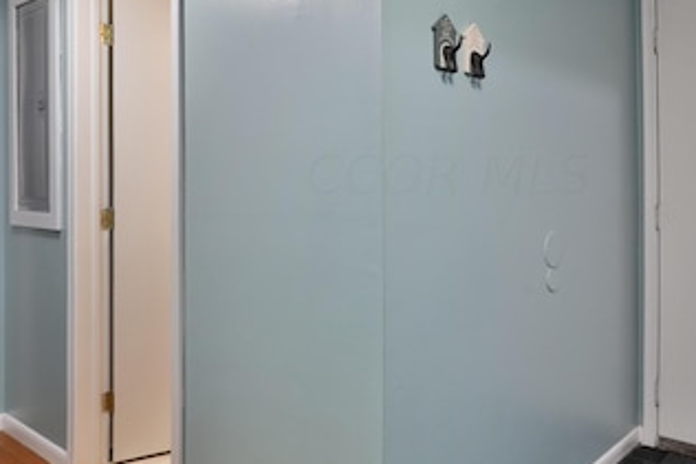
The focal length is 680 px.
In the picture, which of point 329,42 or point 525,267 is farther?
point 525,267

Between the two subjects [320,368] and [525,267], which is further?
[525,267]

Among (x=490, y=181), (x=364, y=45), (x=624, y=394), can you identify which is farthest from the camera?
(x=624, y=394)

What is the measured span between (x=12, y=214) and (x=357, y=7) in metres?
2.54

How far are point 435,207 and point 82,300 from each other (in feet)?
6.18

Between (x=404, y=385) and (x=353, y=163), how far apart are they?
64 cm

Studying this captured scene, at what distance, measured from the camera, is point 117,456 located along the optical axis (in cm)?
338

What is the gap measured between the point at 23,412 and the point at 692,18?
12.5 feet

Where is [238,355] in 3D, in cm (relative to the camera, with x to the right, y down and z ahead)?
(-34, 39, 232)

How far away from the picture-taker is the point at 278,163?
2.12 metres

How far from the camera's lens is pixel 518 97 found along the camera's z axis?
2.33 meters

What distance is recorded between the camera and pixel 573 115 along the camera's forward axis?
2641 mm

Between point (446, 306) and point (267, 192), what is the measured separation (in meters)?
0.66

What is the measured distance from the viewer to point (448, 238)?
2.06 meters

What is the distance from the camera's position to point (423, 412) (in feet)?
6.64

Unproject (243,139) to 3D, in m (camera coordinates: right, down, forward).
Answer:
(-0.32, -0.31, 2.24)

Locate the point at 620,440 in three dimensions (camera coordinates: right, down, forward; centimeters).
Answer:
(128, 97, 310)

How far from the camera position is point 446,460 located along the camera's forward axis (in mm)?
2120

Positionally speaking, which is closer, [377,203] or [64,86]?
[377,203]

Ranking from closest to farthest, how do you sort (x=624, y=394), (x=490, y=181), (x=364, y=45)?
(x=364, y=45) < (x=490, y=181) < (x=624, y=394)

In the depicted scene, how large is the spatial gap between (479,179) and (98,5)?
199 centimetres

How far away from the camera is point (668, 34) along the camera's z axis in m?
3.00

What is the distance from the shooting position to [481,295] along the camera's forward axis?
2214 mm
